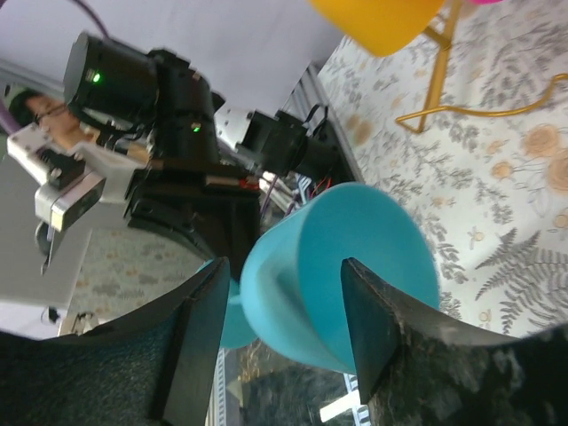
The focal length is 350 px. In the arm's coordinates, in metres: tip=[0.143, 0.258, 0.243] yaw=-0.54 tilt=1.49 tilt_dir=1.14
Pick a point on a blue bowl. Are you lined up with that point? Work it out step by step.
Blue bowl: at (279, 275)
Where the gripper would land, going straight down: (549, 332)
Offset right in the picture: about -0.011 m
Offset up in the picture: about -0.002 m
Picture right, in the arm's axes = (cos(yaw), sin(yaw)) = (cos(-0.54), sin(-0.54)) = (0.858, -0.514)
Picture up, in the arm's axes = (-sin(yaw), cos(yaw)) = (0.514, 0.858)
Move = offset right * picture right + offset up * picture up = -0.011 * (0.858, -0.514) + (-0.002) * (0.514, 0.858) = (-0.010, 0.004) m
Goal = tip + move = (0.143, 0.258) + (-0.010, 0.004) = (0.133, 0.262) m
Distance to move = sqrt((-0.010)^2 + 0.004^2) = 0.011 m
Lined up (within 0.02 m)? 0.011 < 0.02, so yes
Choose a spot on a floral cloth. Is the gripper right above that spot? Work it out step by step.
Floral cloth: at (482, 182)
Where the gripper would land, going straight down: (549, 332)
Offset right in the picture: about -0.006 m
Offset up in the picture: about 0.144 m
Picture right, in the arm's axes = (cos(yaw), sin(yaw)) = (cos(-0.54), sin(-0.54)) = (0.858, -0.514)
Picture up, in the arm's axes = (-sin(yaw), cos(yaw)) = (0.514, 0.858)
Move = offset right * picture right + offset up * picture up = -0.006 * (0.858, -0.514) + 0.144 * (0.514, 0.858) = (0.069, 0.127) m
Goal = tip + move = (0.143, 0.258) + (0.069, 0.127) = (0.212, 0.385) m
Distance to move = sqrt(0.069^2 + 0.127^2) = 0.145 m
Lined up (within 0.02 m)? 0.145 >= 0.02, so no
